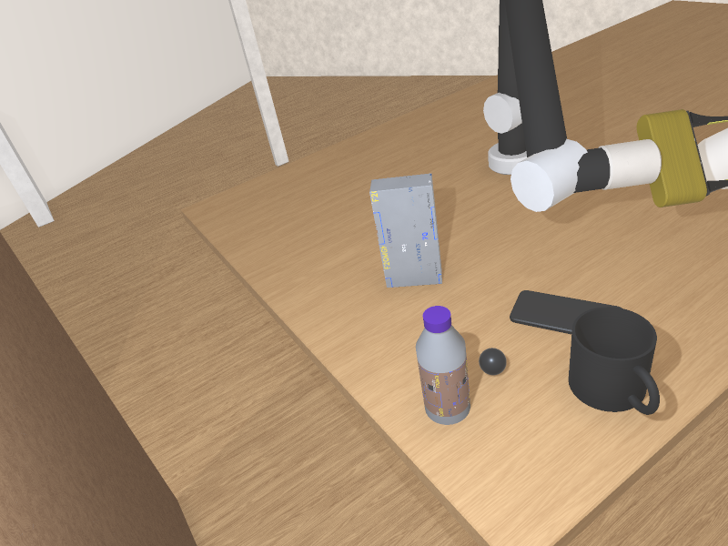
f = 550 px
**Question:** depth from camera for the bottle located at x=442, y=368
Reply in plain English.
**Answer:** It's about 602 mm away.

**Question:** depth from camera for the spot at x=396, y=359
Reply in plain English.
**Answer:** It's about 760 mm away.

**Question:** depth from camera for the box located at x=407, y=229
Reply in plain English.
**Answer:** It's about 820 mm away.

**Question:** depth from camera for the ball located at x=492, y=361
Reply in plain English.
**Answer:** It's about 688 mm away.

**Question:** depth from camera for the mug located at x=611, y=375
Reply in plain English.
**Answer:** It's about 602 mm away.

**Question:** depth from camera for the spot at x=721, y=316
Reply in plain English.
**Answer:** It's about 725 mm away.

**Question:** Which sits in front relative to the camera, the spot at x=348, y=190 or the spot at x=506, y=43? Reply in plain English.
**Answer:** The spot at x=506, y=43 sits closer.

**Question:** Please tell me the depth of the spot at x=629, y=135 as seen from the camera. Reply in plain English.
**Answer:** The spot at x=629, y=135 sits about 1172 mm away.

